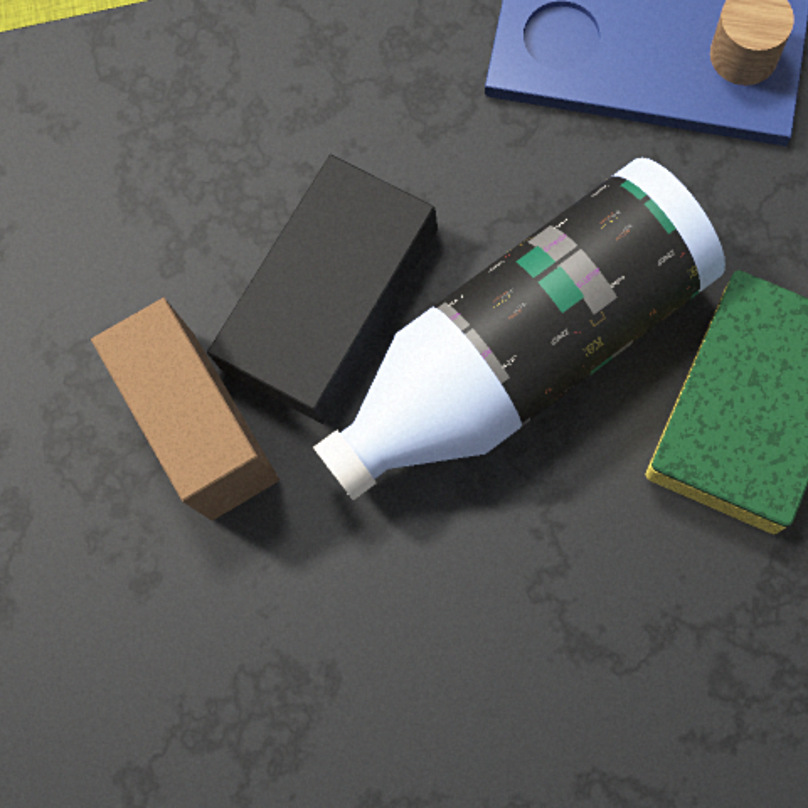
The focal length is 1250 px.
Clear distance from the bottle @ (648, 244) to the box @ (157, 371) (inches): 0.9
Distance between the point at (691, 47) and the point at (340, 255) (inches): 8.3
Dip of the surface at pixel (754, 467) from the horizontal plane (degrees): 0
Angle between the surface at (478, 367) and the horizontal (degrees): 14
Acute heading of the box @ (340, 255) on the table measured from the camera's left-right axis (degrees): 60
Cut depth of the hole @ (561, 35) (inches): 0.2
